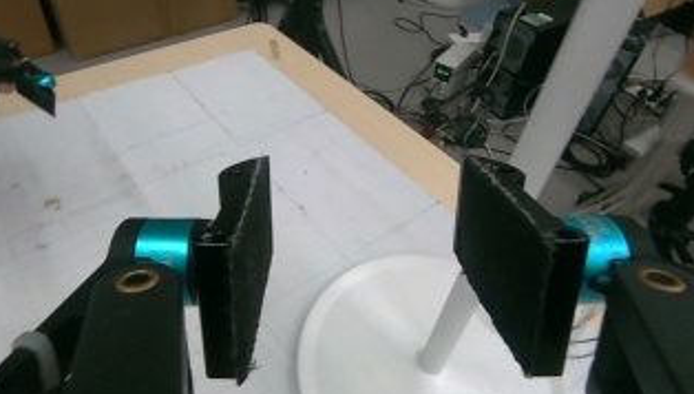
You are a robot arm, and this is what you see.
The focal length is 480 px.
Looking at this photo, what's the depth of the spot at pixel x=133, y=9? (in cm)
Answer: around 176.6 cm
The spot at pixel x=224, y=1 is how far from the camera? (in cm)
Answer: around 202.0 cm
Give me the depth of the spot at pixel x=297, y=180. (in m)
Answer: around 0.526 m
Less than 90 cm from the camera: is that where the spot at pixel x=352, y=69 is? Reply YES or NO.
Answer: NO
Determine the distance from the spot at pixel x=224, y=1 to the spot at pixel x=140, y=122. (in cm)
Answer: around 166.3 cm
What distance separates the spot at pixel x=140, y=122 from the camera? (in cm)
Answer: around 56.8 cm
